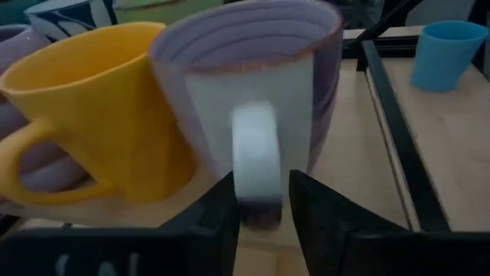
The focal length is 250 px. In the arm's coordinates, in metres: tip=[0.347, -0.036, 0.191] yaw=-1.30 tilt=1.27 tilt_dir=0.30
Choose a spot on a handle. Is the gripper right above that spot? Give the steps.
Handle: pixel (256, 156)
Where the gripper would land: (269, 183)
Error right in the picture ≈ -0.003 m
Error up in the picture ≈ -0.015 m (measured parallel to the ground, though from here the point appears above the landing spot)
Picture right, in the arm's axes = (cos(yaw), sin(yaw)) = (cos(-1.30), sin(-1.30)) = (0.267, -0.964)
Picture up, in the arm's axes = (-sin(yaw), cos(yaw)) = (0.964, 0.267)
Move = error right × picture right + error up × picture up = -0.003 × (0.267, -0.964) + (-0.015) × (0.964, 0.267) = (-0.015, -0.001) m
Goal = tip + move = (0.347, -0.036) + (-0.015, -0.001) = (0.332, -0.037) m
Distance to move = √((-0.015)² + (-0.001)²) = 0.015 m
Lined up (within 0.02 m)? 0.015 < 0.02, so yes
